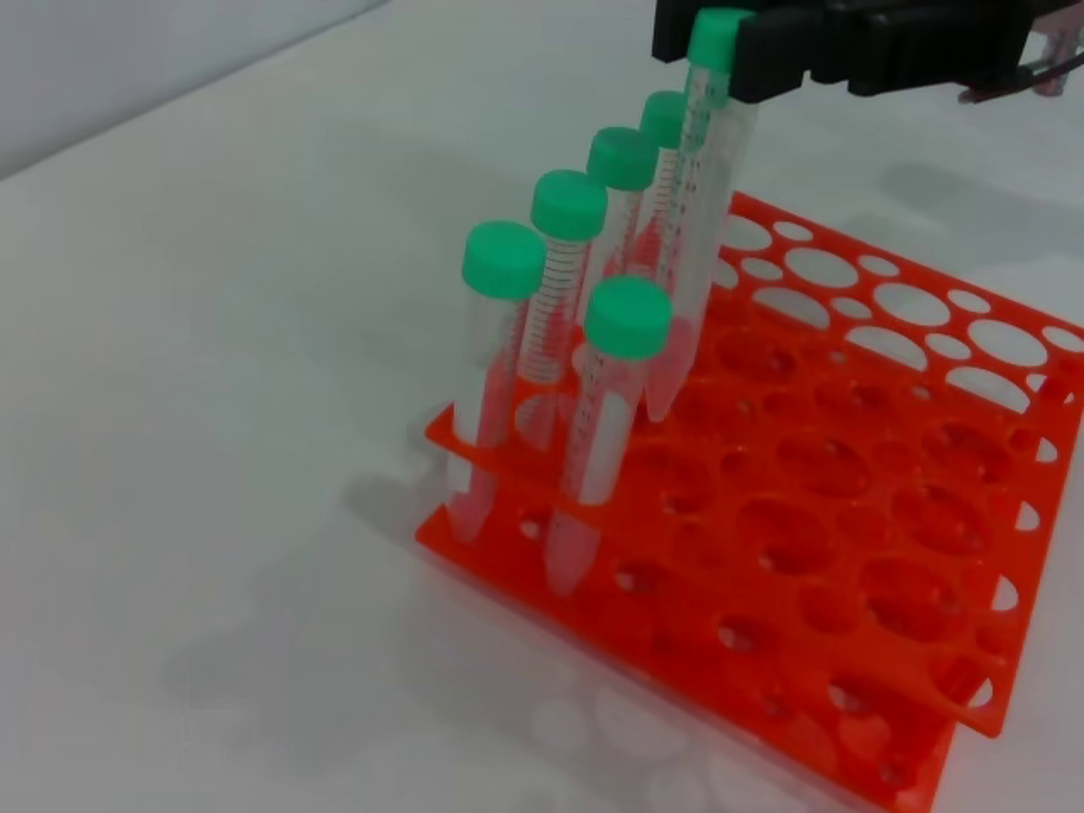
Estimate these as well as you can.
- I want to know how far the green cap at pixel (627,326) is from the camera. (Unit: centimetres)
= 24.4
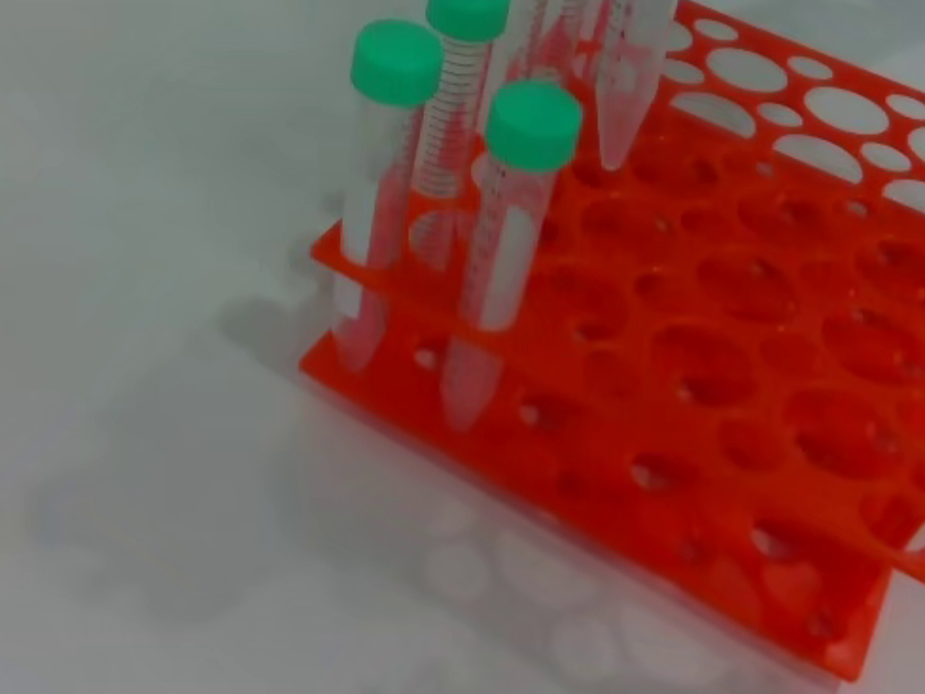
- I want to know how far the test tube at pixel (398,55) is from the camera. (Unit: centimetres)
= 26.0
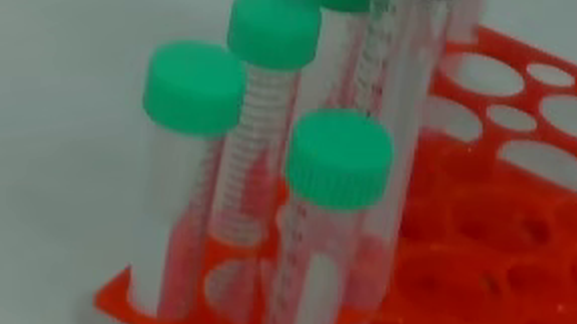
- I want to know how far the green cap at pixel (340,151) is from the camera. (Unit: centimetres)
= 23.8
